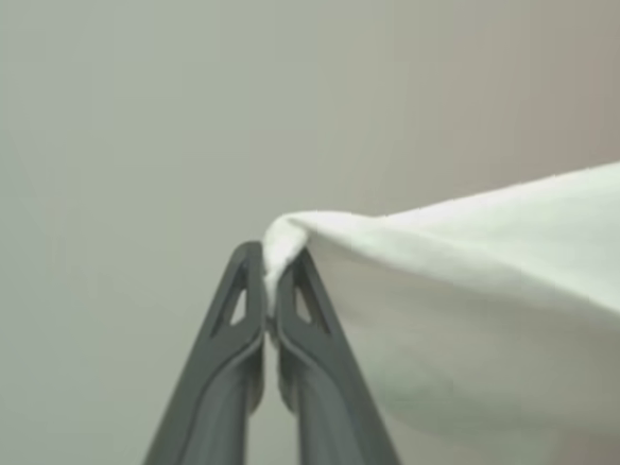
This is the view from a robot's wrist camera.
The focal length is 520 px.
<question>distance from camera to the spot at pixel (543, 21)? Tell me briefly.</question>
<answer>278 millimetres.</answer>
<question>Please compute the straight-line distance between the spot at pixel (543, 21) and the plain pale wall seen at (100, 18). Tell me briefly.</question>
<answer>About 233 millimetres apart.</answer>
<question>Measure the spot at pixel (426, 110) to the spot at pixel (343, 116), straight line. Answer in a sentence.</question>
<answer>I'd say 44 millimetres.</answer>
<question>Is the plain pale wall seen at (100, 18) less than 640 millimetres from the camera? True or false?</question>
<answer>true</answer>
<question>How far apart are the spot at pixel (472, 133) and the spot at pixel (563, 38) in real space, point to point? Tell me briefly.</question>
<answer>Close to 65 millimetres.</answer>
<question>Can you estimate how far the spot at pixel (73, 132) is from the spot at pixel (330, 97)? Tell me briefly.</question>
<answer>Around 154 millimetres.</answer>
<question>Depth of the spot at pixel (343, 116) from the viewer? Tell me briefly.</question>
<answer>Approximately 283 millimetres.</answer>
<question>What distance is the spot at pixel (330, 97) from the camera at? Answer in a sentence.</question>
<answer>It's roughly 280 millimetres from the lens.</answer>
